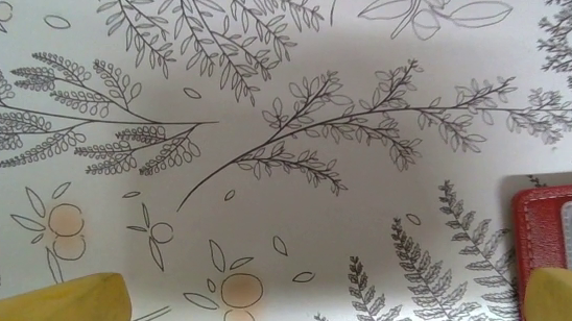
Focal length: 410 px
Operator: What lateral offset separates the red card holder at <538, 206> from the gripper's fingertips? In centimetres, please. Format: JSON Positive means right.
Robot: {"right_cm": 6.8}
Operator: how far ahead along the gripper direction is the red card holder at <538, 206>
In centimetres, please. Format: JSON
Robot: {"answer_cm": 3.9}
